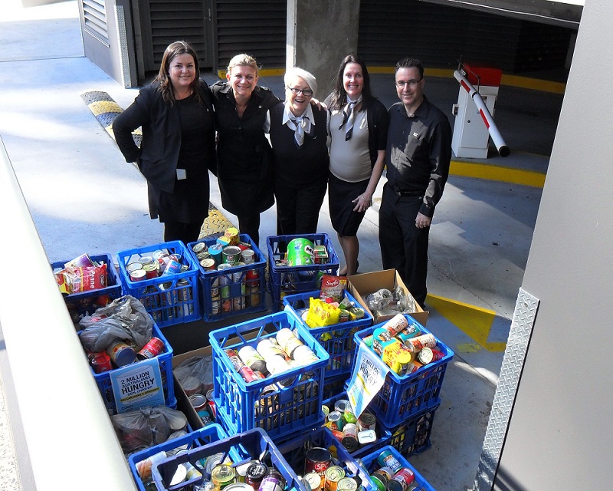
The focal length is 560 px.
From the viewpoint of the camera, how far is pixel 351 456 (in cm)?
279

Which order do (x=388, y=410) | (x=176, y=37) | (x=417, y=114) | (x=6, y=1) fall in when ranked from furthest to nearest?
(x=6, y=1) > (x=176, y=37) > (x=417, y=114) > (x=388, y=410)

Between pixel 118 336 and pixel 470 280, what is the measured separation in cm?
349

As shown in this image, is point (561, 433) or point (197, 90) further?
point (197, 90)

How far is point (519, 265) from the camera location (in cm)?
563

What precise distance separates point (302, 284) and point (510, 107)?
8.25 meters

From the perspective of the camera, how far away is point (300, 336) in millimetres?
3141

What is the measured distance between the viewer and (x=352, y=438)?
3.05 metres

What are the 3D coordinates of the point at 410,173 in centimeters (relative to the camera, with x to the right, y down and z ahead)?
(73, -51, 399)

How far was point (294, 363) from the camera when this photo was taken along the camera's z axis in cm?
283

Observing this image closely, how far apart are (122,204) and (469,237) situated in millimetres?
3851

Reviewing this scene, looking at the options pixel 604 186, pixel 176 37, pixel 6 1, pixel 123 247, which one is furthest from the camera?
pixel 6 1

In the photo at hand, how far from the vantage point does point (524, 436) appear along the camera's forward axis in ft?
8.97

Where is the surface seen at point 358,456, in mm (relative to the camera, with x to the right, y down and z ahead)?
(284, 1137, 3051)

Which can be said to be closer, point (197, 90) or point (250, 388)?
point (250, 388)

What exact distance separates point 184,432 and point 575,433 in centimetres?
188

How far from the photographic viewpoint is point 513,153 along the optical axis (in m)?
8.23

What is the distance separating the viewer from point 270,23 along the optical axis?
11.7m

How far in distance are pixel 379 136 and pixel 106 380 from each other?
2518mm

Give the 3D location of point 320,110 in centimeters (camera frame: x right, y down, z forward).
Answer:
(10, -99, 412)

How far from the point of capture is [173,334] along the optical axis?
12.0ft

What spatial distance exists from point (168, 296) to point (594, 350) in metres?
2.36

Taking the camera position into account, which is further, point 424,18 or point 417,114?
point 424,18
